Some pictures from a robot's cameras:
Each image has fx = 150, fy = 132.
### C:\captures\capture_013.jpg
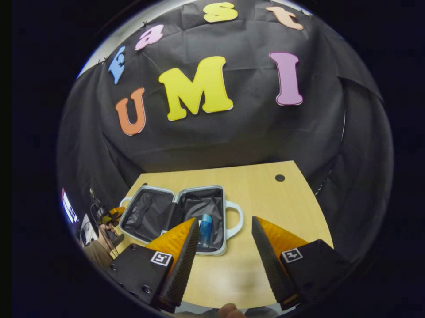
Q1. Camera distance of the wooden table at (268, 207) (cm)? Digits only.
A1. 54.4

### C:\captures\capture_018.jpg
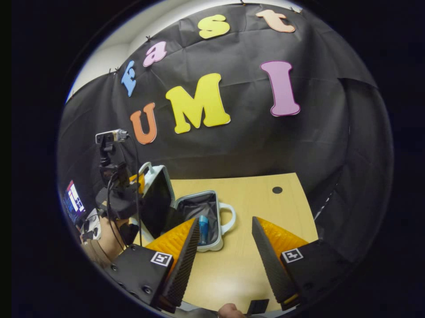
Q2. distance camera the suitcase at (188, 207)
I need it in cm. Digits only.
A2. 67.1

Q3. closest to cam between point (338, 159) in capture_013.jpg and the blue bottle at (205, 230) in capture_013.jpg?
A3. blue bottle at (205, 230) in capture_013.jpg

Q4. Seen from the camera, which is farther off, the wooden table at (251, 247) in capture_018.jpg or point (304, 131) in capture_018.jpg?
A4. point (304, 131) in capture_018.jpg

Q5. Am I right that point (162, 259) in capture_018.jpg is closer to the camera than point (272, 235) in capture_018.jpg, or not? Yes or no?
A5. yes

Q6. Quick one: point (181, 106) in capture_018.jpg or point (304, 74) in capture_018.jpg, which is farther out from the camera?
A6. point (181, 106) in capture_018.jpg

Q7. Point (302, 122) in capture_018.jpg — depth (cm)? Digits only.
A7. 60.9

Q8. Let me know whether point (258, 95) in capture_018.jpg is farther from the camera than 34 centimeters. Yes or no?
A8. yes

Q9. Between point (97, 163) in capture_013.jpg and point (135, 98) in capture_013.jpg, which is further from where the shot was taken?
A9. point (97, 163) in capture_013.jpg

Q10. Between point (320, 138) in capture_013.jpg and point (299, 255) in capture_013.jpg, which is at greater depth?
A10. point (320, 138) in capture_013.jpg

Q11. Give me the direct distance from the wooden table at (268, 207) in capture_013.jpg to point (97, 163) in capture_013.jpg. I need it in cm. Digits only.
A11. 117.3

